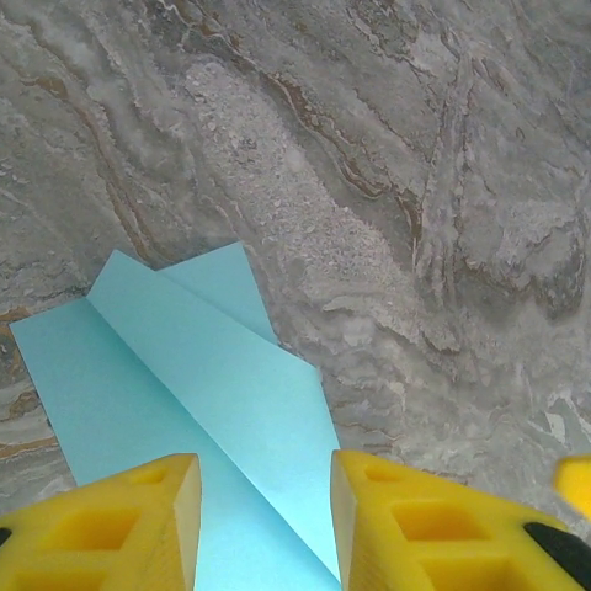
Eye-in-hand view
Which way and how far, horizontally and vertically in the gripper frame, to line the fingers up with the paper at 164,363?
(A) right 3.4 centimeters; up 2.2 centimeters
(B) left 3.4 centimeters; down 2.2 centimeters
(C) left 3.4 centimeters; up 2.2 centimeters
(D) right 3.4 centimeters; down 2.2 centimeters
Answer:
B
